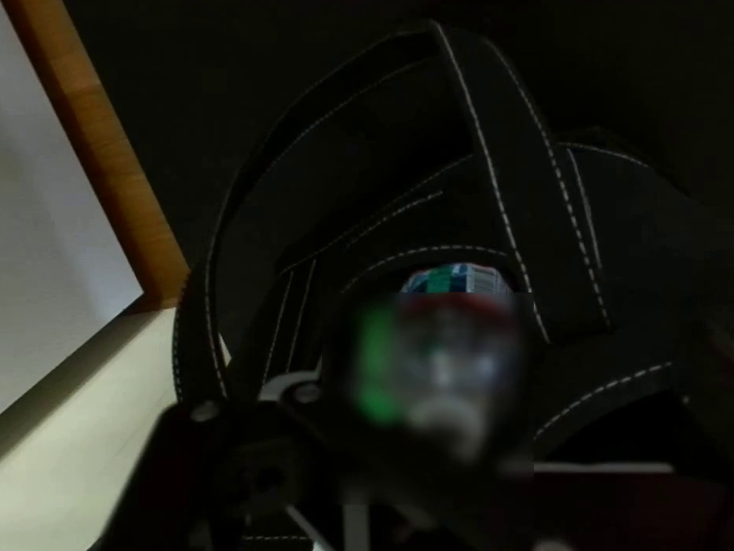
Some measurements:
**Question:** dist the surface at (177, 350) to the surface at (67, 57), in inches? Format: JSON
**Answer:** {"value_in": 33.3}

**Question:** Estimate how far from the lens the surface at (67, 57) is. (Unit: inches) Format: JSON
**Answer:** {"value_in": 39.2}

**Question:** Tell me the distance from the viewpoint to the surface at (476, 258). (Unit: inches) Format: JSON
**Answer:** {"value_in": 11.0}

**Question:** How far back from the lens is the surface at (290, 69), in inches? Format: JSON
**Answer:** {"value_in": 19.0}

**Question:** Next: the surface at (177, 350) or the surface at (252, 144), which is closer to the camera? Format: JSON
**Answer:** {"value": "surface at (177, 350)"}

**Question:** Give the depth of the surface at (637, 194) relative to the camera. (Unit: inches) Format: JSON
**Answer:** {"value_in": 13.7}

